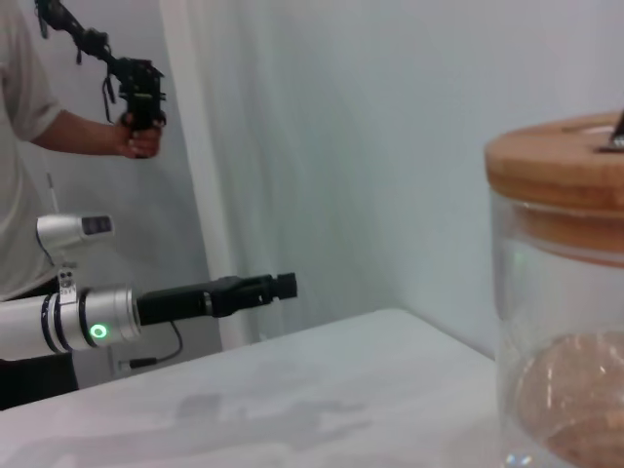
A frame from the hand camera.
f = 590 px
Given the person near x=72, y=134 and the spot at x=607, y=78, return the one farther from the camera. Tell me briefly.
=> My answer is the person near x=72, y=134.
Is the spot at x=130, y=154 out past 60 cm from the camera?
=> yes
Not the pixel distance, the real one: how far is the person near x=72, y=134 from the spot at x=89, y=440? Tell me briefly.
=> Just about 79 cm.
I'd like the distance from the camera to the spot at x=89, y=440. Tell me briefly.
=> The depth is 65 cm.
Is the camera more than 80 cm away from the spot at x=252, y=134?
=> yes
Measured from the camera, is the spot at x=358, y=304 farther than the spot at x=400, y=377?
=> yes
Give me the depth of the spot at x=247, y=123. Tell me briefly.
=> 146 cm or so.
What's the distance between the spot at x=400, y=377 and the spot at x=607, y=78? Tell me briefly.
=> Close to 40 cm.
